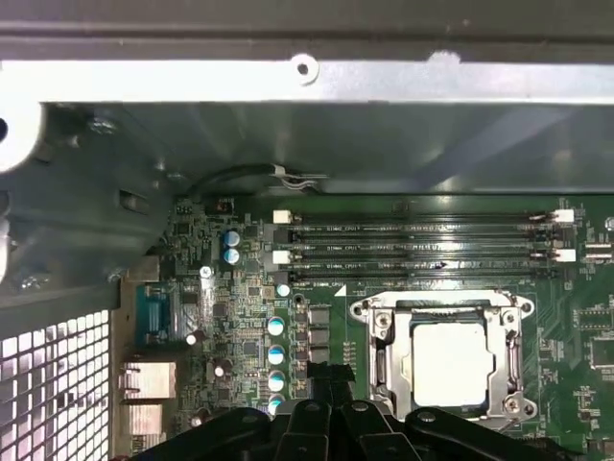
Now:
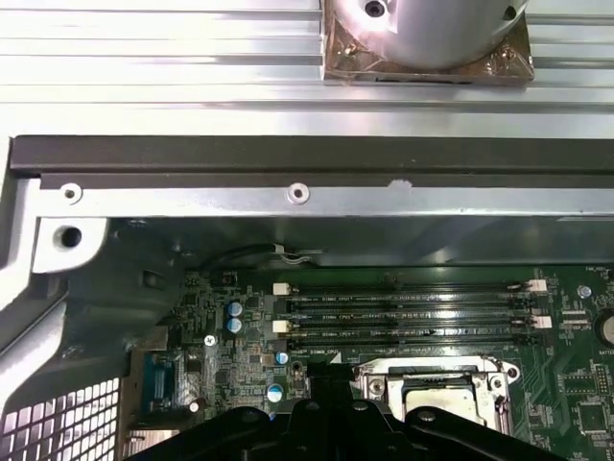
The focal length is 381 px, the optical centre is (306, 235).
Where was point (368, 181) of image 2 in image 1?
[401, 52]
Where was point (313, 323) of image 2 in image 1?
[316, 254]
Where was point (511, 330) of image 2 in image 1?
[529, 264]
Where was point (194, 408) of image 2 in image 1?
[191, 341]
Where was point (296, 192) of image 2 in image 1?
[301, 68]
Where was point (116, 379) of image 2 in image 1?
[105, 311]
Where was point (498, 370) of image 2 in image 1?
[512, 304]
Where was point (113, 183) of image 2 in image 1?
[44, 52]
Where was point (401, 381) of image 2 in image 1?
[409, 315]
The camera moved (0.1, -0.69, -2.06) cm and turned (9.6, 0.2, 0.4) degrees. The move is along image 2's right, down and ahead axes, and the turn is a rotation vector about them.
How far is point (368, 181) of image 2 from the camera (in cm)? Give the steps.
Match in image 1: (401, 52)
Lens distortion: small
With the camera's turn undone = (401, 52) rotated by (-9.6, -0.2, -0.4) degrees = (393, 125)
Parallax in y = 125 − 181 = -56 px
Pixels from centre = 125 − 235 = -110 px
Depth = (focal length × move down − pixels from centre × move ahead) ÷ parallax = (381 × (-0.69) − (-110) × (-2.06)) ÷ (-56) = (-262.89 − 226.6) ÷ (-56) = -489.49 ÷ (-56) = 8.7 cm
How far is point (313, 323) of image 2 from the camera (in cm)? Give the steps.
Match in image 1: (316, 254)
Lens distortion: small
With the camera's turn undone = (316, 254) rotated by (-9.6, -0.2, -0.4) degrees = (315, 319)
Parallax in y = 319 − 323 = -4 px, too small to triangulate
Depth ≈ 22.5 cm
